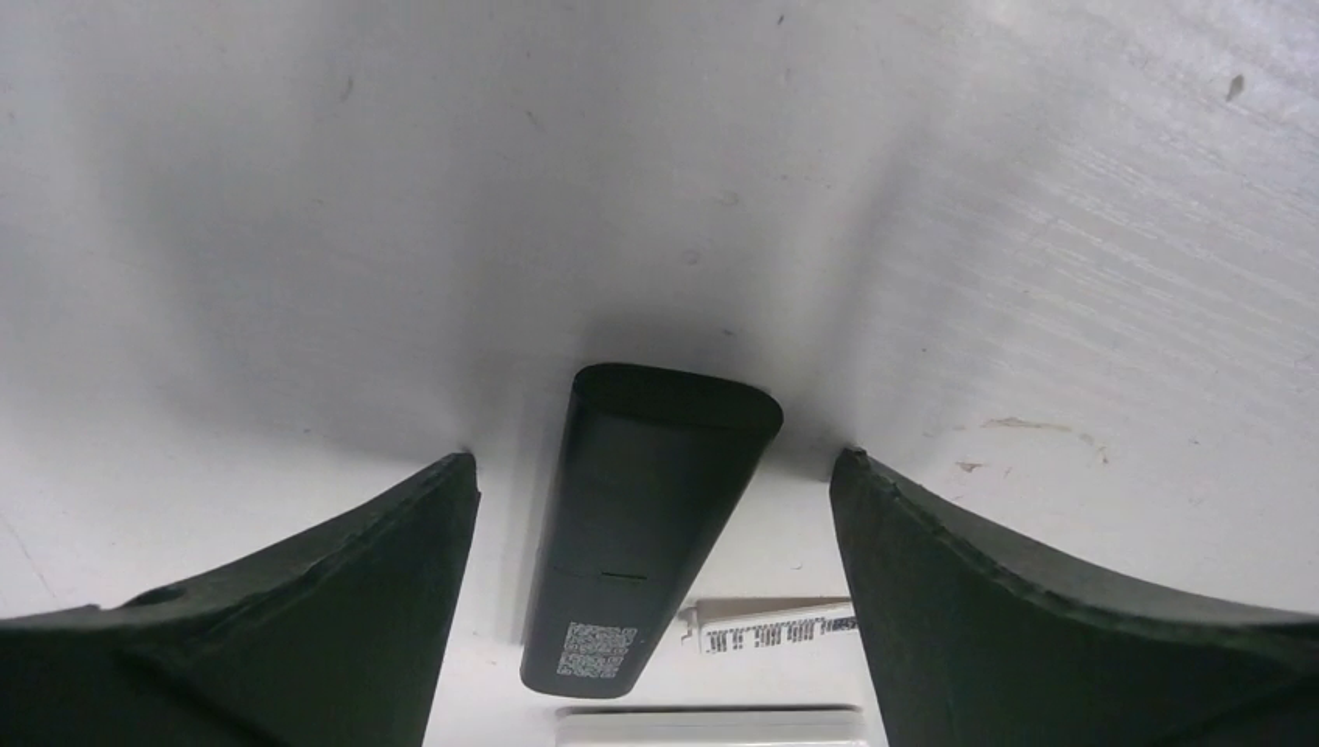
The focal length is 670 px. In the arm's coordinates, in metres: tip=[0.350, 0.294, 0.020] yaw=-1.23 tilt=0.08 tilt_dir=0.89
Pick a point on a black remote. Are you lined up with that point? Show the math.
Black remote: at (646, 529)
Going straight down, the gripper lands at: (654, 459)
Gap right in the image ~ -0.001 m
Gap up in the image ~ -0.010 m
Image right, in the arm's axes = (cos(yaw), sin(yaw)) = (cos(-1.23), sin(-1.23)) = (0.334, -0.942)
Image up, in the arm's axes = (-sin(yaw), cos(yaw)) = (0.942, 0.334)
Move = gap right * image right + gap up * image up = -0.001 * (0.334, -0.942) + (-0.010) * (0.942, 0.334) = (-0.010, -0.002) m
Goal = tip + move = (0.350, 0.294) + (-0.010, -0.002) = (0.340, 0.292) m
Distance to move = sqrt((-0.010)**2 + (-0.002)**2) = 0.010 m
Lined up (within 0.02 m)? 0.010 < 0.02, so yes
